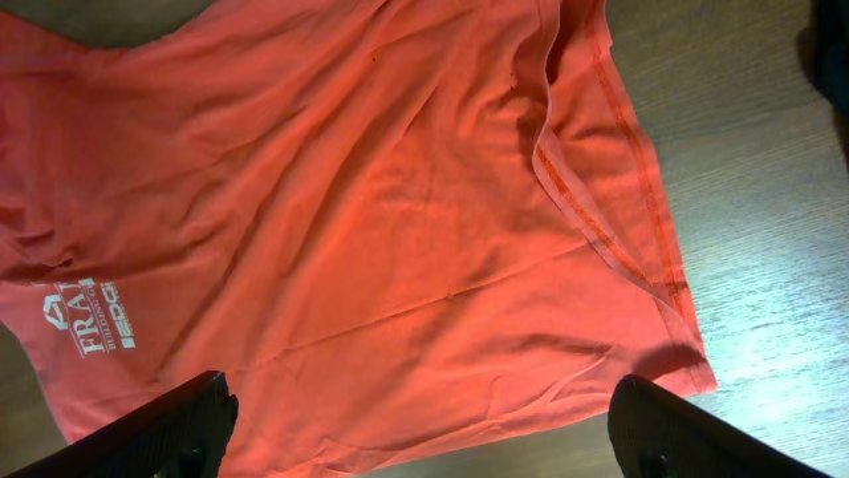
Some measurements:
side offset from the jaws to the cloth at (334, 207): left 7cm
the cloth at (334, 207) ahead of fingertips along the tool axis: 27cm
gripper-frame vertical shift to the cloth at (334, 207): down 6cm
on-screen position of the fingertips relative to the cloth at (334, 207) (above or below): below
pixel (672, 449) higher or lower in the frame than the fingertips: lower
